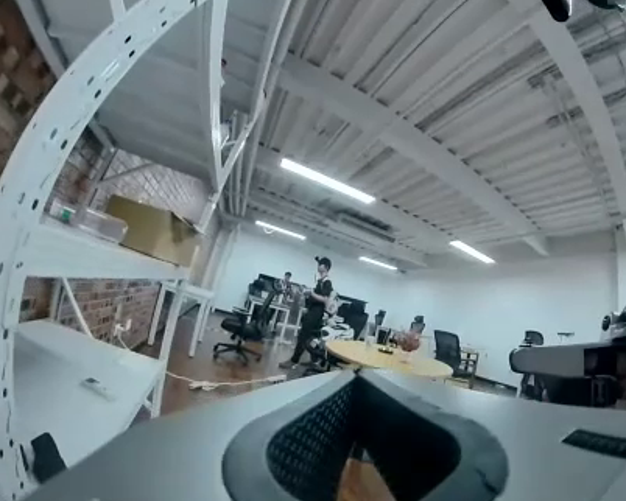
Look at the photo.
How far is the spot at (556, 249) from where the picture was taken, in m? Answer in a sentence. Its depth is about 2.80 m.
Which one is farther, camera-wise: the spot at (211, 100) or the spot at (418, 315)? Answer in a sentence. That's the spot at (418, 315).
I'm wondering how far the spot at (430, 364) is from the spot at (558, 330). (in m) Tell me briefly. Somewhere around 3.19 m.
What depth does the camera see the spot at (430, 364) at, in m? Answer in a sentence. I'd say 1.47 m.
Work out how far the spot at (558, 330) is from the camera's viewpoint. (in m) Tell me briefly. Somewhere near 2.42 m.
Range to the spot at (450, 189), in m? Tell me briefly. Roughly 2.88 m.
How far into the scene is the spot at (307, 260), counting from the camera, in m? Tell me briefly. Close to 5.67 m.
